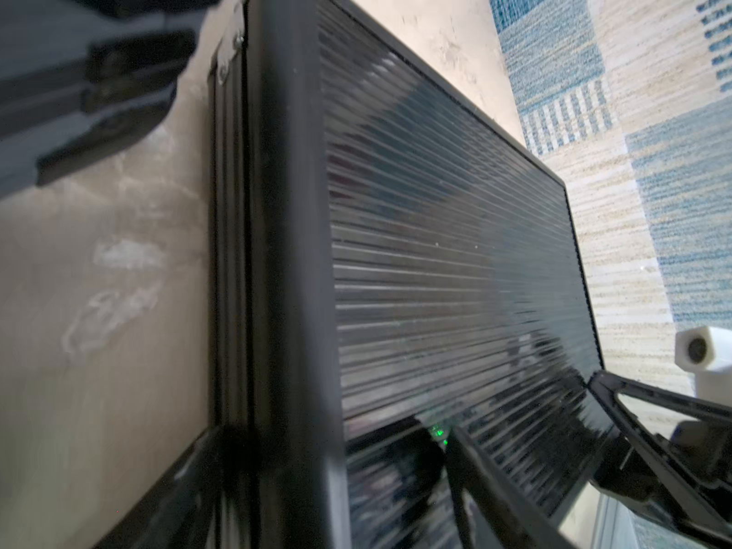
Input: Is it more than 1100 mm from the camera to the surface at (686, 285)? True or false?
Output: false
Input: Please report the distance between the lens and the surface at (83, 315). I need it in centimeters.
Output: Estimated at 8.4 cm.
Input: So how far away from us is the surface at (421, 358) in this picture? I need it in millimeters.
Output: 107 mm, roughly.
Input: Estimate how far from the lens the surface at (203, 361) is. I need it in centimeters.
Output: That's 10.7 cm.
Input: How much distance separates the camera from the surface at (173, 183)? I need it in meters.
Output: The depth is 0.107 m.
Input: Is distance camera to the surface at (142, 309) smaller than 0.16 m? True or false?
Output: true
